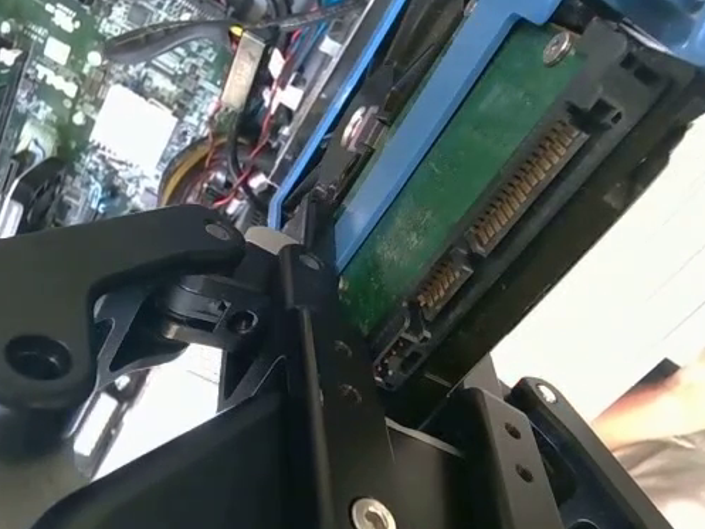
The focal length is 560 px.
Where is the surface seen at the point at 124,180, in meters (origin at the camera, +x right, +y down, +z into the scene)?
(-0.155, -0.057, 0.377)

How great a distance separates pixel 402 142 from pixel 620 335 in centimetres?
38.7

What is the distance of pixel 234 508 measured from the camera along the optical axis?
66 mm

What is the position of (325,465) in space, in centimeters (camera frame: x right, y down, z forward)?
(-0.3, 2.5, 6.8)

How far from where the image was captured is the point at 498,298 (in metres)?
0.10

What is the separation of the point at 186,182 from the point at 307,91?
3.31 inches

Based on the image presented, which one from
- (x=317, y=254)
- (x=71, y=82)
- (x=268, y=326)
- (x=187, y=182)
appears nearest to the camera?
(x=268, y=326)

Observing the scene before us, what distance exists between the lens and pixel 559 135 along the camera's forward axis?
9.1cm

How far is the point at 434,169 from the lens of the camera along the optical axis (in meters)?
0.12

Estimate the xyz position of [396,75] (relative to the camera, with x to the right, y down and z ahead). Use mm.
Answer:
(13, -55, 164)

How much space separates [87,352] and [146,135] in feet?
1.05

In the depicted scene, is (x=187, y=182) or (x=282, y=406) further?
(x=187, y=182)

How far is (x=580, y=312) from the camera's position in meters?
0.44

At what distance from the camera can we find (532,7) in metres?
0.10

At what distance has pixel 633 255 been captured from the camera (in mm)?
416

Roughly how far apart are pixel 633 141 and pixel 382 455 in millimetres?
59

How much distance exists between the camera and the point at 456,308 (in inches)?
4.07

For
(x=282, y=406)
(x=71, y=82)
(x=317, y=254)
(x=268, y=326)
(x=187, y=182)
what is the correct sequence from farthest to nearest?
(x=71, y=82) → (x=187, y=182) → (x=317, y=254) → (x=268, y=326) → (x=282, y=406)

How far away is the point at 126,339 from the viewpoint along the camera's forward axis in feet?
0.32

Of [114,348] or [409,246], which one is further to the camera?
[409,246]

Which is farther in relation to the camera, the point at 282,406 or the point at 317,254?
the point at 317,254

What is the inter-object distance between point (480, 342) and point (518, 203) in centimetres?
2.7

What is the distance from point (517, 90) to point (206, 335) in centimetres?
7.3
